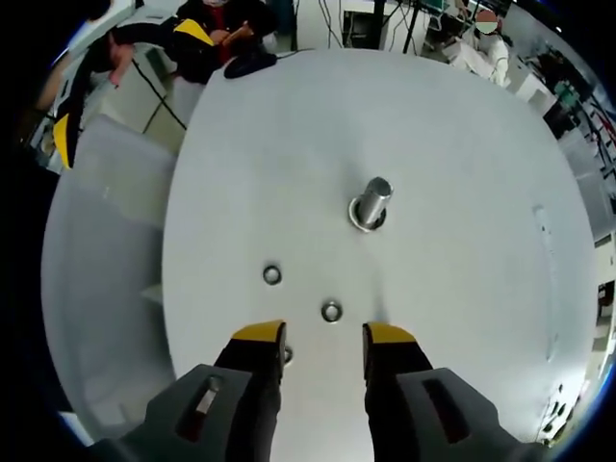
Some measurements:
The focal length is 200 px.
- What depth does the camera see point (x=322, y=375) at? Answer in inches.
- 6.2 in
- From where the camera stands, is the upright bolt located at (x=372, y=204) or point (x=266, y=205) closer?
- the upright bolt located at (x=372, y=204)
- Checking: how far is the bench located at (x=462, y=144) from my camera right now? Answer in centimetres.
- 22.7 cm
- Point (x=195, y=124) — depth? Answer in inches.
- 10.1 in
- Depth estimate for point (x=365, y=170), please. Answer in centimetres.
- 21.4 cm
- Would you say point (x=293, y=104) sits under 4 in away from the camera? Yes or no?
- no
